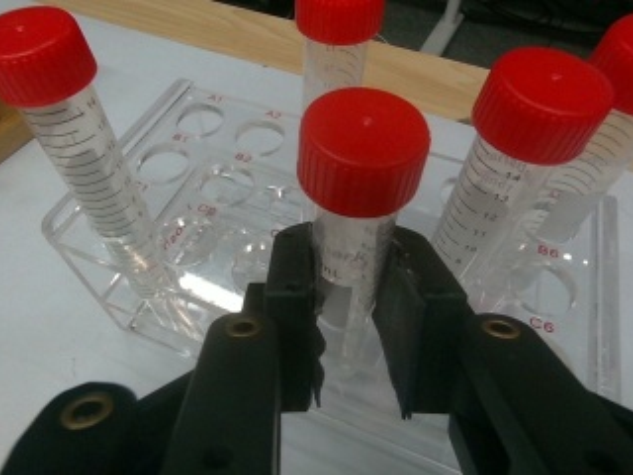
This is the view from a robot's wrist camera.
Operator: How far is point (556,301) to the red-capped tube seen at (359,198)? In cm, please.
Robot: around 8.7 cm
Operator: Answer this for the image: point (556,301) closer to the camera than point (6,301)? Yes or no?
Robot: yes
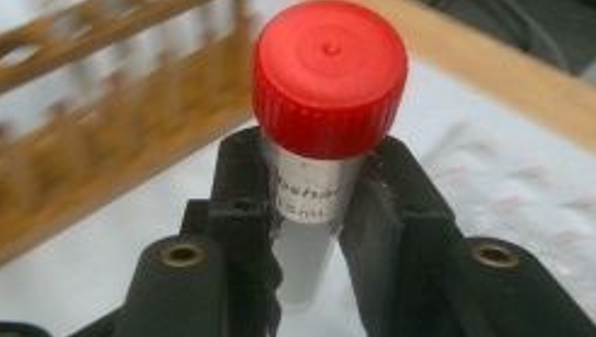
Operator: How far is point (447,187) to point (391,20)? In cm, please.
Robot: around 28.2 cm
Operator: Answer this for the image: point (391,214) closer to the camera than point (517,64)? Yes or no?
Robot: yes
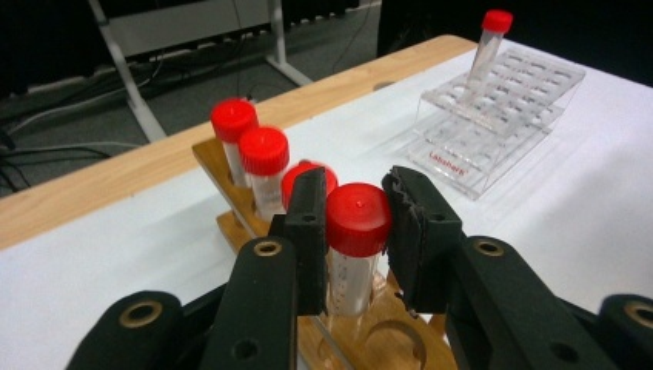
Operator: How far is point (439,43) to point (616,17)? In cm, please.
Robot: around 57.9 cm
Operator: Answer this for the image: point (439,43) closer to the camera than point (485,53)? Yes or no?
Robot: no
